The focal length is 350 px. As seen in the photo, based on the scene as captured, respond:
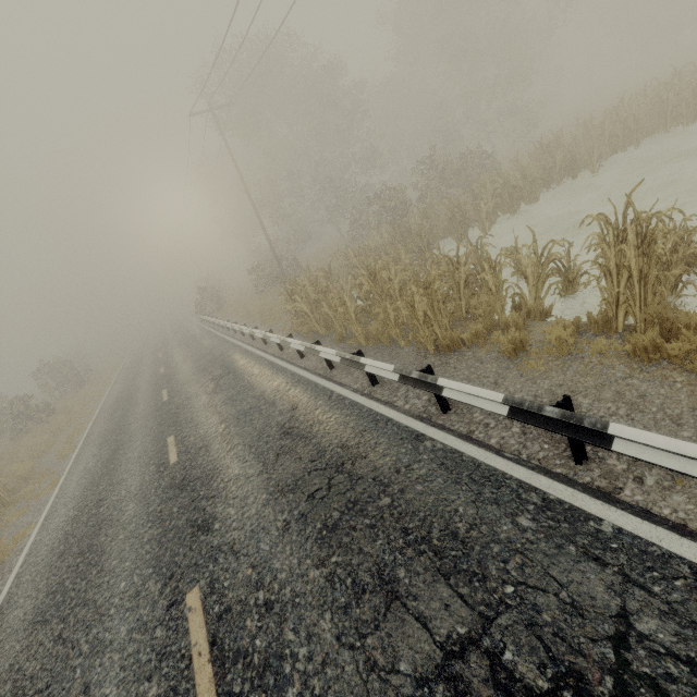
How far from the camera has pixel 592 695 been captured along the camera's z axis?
219 cm

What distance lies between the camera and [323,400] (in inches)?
290

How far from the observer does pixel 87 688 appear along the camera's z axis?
3879mm

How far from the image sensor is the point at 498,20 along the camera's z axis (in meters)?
24.9

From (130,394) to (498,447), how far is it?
1795 cm

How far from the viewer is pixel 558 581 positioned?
279 centimetres

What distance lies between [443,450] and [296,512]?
2158mm

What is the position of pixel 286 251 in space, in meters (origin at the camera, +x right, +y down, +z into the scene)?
(-5.60, -8.88, 31.73)

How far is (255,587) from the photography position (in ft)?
13.1

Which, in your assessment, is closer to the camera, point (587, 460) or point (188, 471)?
point (587, 460)

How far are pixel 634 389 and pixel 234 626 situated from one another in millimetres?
5325

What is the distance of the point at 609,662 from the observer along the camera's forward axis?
2.28 m

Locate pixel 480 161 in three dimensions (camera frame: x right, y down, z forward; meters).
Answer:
(8.54, -12.05, 22.48)

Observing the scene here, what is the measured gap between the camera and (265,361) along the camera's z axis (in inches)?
464

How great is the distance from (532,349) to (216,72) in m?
33.4

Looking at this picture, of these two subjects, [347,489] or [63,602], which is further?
[63,602]

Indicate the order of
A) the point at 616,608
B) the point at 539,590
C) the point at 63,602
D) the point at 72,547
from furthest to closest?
the point at 72,547 → the point at 63,602 → the point at 539,590 → the point at 616,608

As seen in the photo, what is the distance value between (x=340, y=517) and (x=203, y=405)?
24.5ft

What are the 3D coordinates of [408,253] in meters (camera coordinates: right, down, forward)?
(2.56, -4.03, 14.75)

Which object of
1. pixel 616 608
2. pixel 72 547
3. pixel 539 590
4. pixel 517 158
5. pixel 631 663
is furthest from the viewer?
pixel 517 158

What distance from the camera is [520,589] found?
2848 millimetres

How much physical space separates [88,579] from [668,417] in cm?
842

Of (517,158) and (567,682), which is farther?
(517,158)
